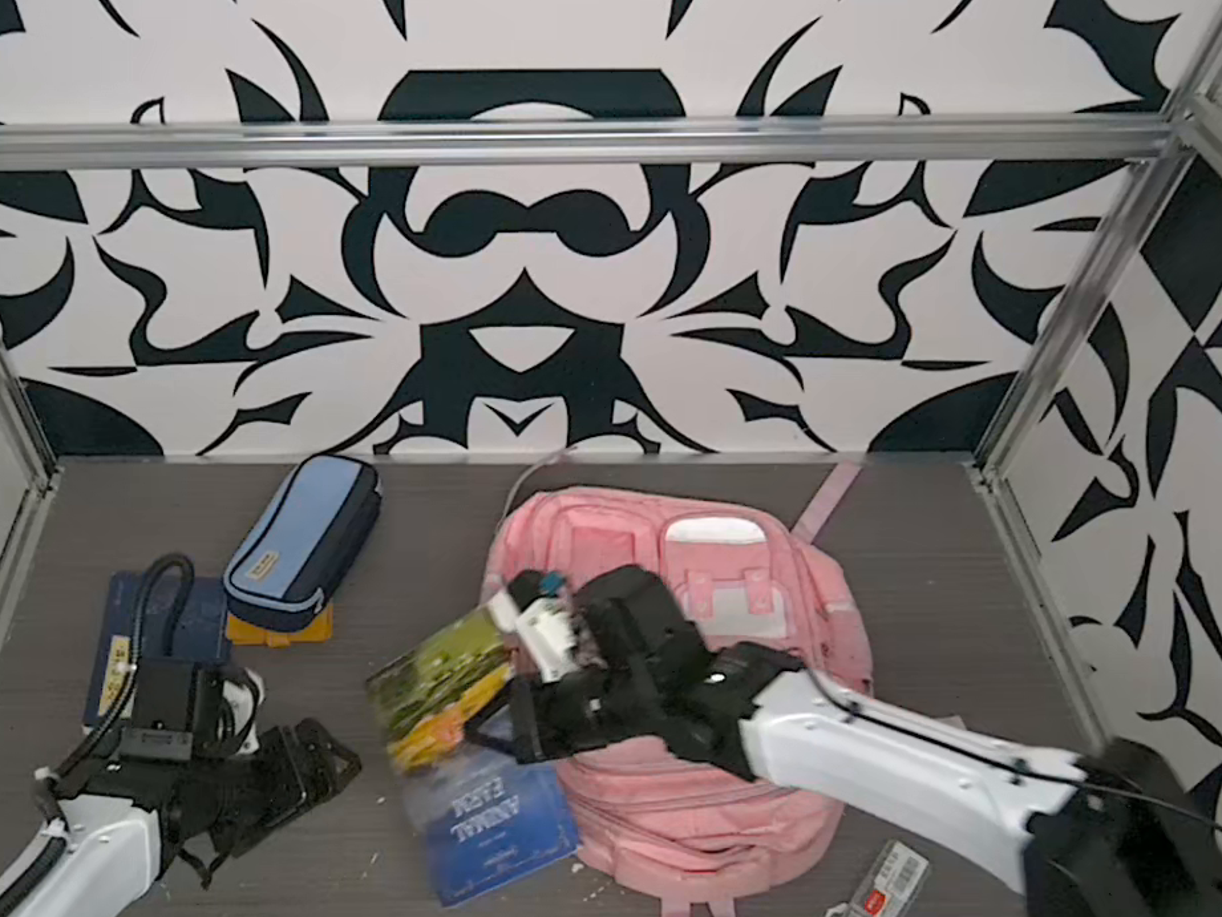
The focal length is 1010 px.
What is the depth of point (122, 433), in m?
1.25
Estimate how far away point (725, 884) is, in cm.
85.0
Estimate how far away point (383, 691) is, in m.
0.89
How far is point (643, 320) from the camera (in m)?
1.14
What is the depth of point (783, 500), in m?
1.19
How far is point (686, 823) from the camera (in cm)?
88.8
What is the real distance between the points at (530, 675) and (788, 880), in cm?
32.9
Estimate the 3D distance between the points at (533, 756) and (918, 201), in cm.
72.4
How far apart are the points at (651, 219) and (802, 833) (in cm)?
62.8
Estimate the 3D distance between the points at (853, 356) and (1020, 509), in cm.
30.5
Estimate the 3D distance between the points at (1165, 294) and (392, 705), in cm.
85.1
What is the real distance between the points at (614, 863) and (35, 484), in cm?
87.6
